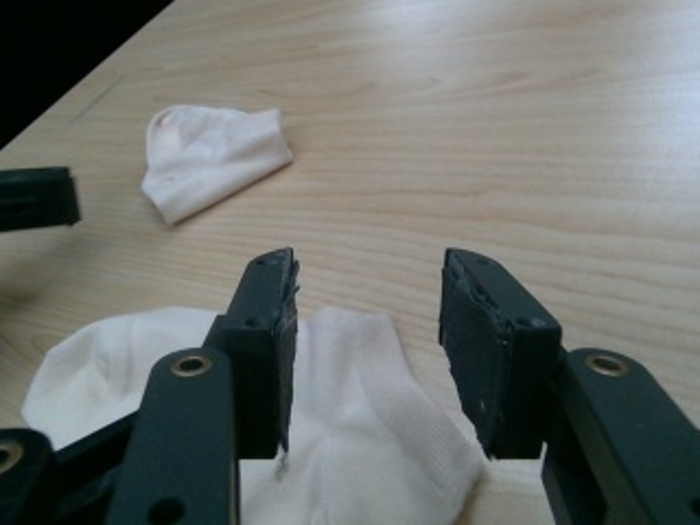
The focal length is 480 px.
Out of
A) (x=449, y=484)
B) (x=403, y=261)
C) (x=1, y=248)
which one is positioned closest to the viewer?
(x=449, y=484)

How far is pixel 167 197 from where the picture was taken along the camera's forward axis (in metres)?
0.267

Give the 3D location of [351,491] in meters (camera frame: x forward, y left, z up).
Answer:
(0.145, 0.000, -0.070)

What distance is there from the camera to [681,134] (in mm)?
204

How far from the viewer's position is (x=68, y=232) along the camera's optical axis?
0.306 meters

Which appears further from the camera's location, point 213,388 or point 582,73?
point 582,73

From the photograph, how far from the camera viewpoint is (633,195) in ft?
0.627

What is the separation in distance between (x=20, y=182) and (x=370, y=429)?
0.194 m

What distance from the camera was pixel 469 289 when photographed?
3.50 inches

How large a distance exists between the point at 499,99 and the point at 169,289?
20.0cm

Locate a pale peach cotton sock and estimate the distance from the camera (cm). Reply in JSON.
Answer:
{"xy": [351, 421], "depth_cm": 16.0}

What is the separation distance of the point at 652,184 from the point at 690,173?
0.045ft

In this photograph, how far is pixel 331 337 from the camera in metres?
0.181

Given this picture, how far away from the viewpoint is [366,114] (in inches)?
11.32

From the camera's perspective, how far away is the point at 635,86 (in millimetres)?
232

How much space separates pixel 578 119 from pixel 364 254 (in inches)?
4.79

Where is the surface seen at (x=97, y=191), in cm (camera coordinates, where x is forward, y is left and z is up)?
(33.1, 18.1, 5.1)
